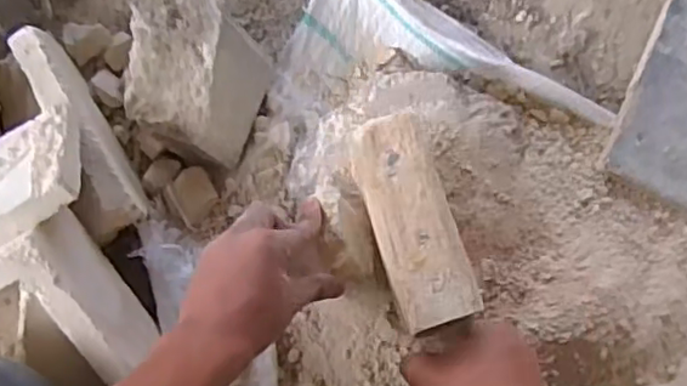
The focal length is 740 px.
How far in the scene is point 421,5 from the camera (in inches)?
25.39

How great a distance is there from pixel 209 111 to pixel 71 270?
0.167m

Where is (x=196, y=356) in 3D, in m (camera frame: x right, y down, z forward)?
(-0.084, 0.094, 0.414)

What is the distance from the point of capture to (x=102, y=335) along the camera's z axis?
504 mm

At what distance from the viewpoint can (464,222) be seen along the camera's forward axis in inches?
23.05

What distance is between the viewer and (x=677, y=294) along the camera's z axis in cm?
58.4

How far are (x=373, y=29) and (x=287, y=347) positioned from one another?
29.0 cm

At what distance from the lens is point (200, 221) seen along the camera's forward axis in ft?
2.079

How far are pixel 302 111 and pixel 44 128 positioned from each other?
21.6 centimetres

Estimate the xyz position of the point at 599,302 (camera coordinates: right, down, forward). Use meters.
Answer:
(0.194, 0.085, 0.554)

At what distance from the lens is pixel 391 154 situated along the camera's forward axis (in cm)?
48.5

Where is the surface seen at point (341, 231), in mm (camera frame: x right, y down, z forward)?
(-1, 30, 553)

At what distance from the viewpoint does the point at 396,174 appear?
18.95 inches

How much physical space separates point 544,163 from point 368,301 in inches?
7.55

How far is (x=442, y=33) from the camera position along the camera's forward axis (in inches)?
25.49

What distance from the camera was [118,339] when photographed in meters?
0.522

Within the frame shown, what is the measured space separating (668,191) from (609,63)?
0.136 m

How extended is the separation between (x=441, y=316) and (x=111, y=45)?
393 millimetres
